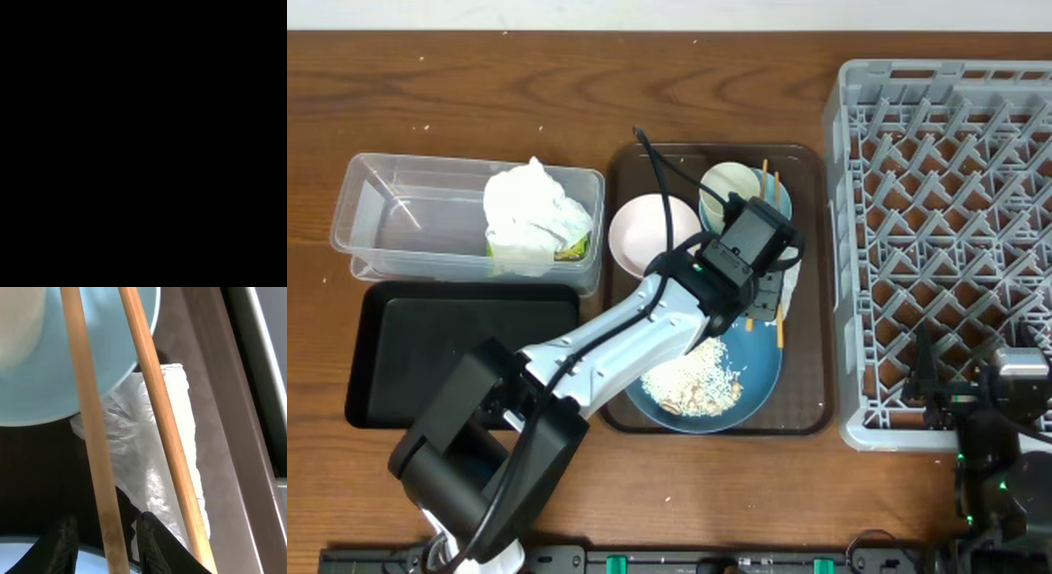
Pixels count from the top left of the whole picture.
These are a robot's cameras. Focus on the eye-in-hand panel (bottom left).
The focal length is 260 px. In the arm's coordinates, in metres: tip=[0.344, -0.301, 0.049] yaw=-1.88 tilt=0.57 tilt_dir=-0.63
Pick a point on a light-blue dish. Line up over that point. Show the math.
Light-blue dish: pixel (6, 393)
Where the gripper would land: (102, 525)
Offset right in the image ~ -0.042 m
Offset up in the image ~ 0.056 m
Image right, in the arm's axes = (cos(yaw), sin(yaw)) = (cos(-1.88), sin(-1.88)) = (-0.304, -0.953)
Image up, in the arm's axes = (-sin(yaw), cos(yaw)) = (0.953, -0.304)
Move = offset right * image right + offset up * image up = -0.042 * (-0.304, -0.953) + 0.056 * (0.953, -0.304) = (0.066, 0.023) m
New position = tip + move = (0.344, -0.301) + (0.066, 0.023) = (0.410, -0.278) m
Distance to move = sqrt(0.066**2 + 0.023**2) = 0.070 m
Already lined up (within 0.02 m)? 0.070 >= 0.02, so no
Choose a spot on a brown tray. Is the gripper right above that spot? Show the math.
Brown tray: pixel (224, 433)
Where the gripper would land: (102, 525)
Offset right in the image ~ 0.085 m
Offset up in the image ~ 0.039 m
Image right, in the arm's axes = (cos(yaw), sin(yaw)) = (cos(-1.88), sin(-1.88)) = (-0.304, -0.953)
Image up, in the arm's axes = (-sin(yaw), cos(yaw)) = (0.953, -0.304)
Move = offset right * image right + offset up * image up = 0.085 * (-0.304, -0.953) + 0.039 * (0.953, -0.304) = (0.011, -0.093) m
New position = tip + move = (0.344, -0.301) + (0.011, -0.093) = (0.355, -0.394) m
Distance to move = sqrt(0.011**2 + (-0.093)**2) = 0.094 m
Lined up (within 0.02 m)? 0.094 >= 0.02, so no
